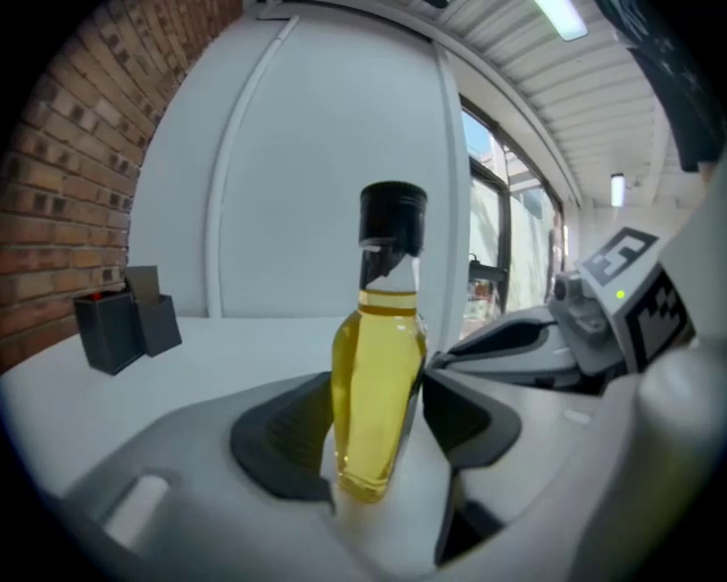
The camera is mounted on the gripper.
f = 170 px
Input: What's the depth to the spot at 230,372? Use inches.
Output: 11.8
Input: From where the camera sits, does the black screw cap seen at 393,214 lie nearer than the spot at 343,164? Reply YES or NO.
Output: YES
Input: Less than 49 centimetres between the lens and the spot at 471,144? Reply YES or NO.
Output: NO
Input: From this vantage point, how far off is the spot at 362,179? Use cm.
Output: 52.8
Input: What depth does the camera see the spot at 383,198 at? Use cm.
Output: 8.5
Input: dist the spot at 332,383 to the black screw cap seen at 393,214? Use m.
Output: 0.108
